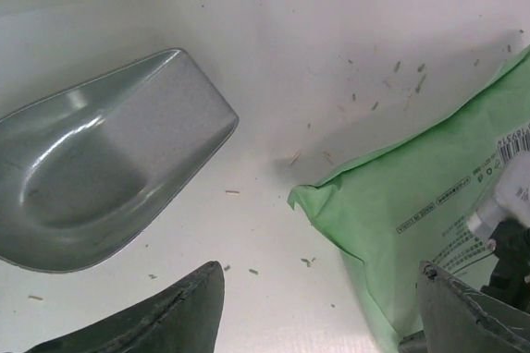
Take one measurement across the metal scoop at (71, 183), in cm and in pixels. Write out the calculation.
Actual size ≈ 8.4 cm
Edge pixels: (38, 101), (102, 261)
Size in the image = √((102 − 38)² + (261 − 101)²) = 172 px
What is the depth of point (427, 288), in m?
0.13
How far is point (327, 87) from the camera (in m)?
0.29
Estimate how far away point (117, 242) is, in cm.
21.1
